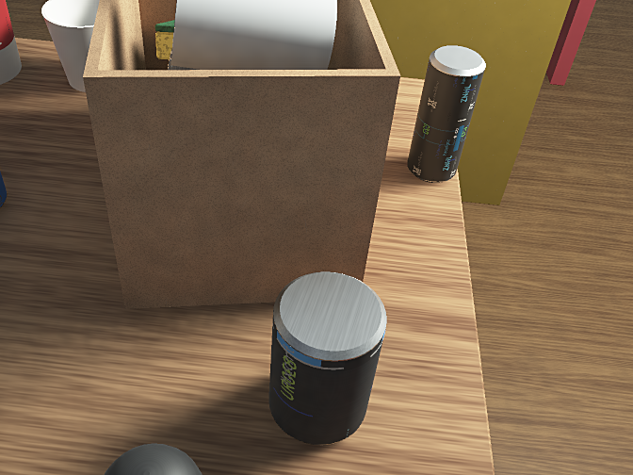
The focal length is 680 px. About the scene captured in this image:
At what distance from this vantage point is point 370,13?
19.90 inches

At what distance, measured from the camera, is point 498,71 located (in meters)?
1.839

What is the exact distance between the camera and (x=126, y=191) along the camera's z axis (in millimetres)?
481

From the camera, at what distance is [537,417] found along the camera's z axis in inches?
63.54

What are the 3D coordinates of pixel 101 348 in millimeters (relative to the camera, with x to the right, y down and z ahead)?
(-171, 88, 537)

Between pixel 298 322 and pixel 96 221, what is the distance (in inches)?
11.58

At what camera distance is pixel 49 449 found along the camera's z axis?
18.63 inches

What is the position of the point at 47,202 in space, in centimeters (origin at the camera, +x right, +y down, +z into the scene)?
(-26.0, -3.4, 65.4)

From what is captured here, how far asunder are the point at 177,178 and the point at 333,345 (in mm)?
164

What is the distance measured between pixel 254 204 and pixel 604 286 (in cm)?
168.2

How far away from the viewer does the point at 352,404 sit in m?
0.462

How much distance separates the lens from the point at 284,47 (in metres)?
0.498

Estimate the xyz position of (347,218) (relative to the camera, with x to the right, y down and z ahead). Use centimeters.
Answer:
(2.4, -1.5, 52.7)

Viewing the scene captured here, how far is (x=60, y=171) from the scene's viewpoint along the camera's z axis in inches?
27.11

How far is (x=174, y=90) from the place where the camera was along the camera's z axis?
0.430 m

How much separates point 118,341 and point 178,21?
0.252 meters

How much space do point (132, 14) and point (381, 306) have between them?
37.3cm
